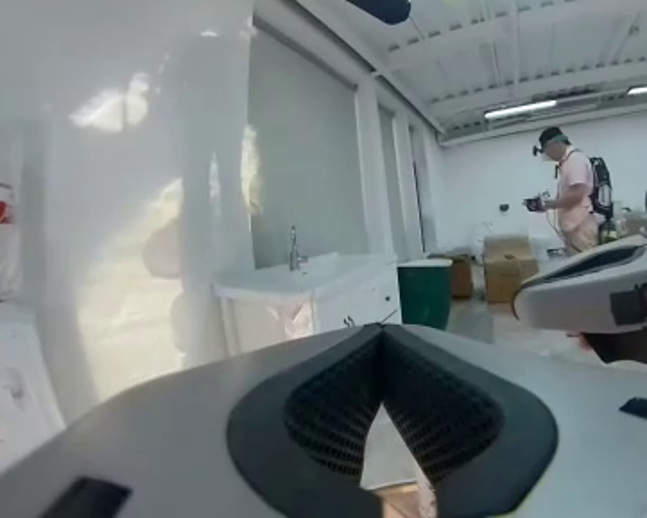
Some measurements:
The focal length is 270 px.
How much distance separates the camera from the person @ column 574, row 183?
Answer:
137.1 cm.
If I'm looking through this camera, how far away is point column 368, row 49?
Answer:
222.2 cm.
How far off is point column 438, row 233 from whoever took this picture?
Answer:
460.4 cm.
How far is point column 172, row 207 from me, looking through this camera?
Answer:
120.6 cm.
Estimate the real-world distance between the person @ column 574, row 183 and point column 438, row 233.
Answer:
324.6 cm.
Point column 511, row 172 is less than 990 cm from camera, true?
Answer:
Yep.
